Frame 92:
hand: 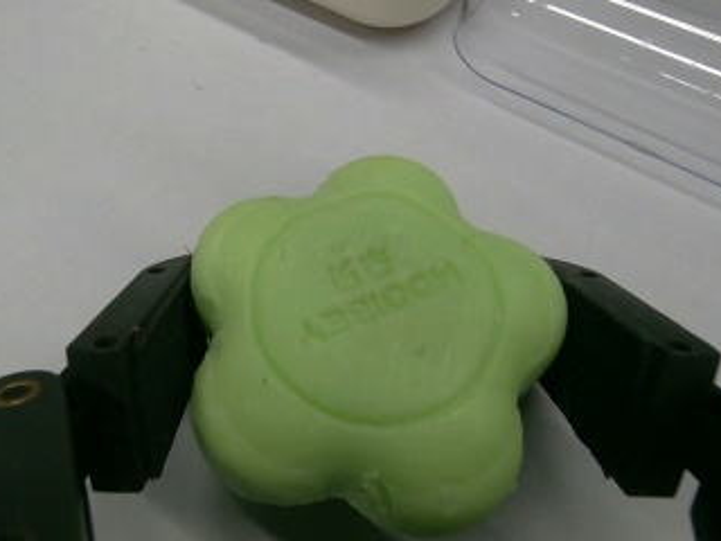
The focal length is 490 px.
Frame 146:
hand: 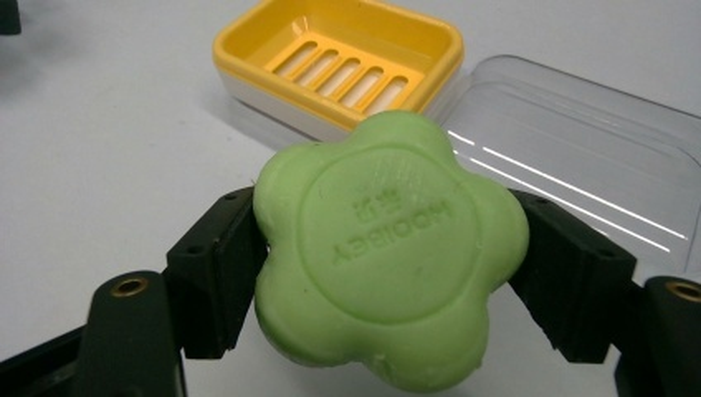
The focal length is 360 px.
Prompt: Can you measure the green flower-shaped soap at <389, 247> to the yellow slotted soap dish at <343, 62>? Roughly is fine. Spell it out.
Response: nineteen centimetres

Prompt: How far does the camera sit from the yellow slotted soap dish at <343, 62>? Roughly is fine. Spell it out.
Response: twenty-three centimetres

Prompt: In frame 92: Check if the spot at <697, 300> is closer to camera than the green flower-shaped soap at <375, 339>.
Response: nope

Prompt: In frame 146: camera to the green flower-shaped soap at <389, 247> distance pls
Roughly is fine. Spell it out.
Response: seven centimetres

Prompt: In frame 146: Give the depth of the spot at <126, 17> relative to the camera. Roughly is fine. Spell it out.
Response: twenty-nine centimetres

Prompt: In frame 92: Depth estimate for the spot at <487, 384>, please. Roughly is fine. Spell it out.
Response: seven centimetres

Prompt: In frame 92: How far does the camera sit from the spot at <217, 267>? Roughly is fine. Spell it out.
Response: seven centimetres

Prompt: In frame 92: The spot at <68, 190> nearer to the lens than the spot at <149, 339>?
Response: nope

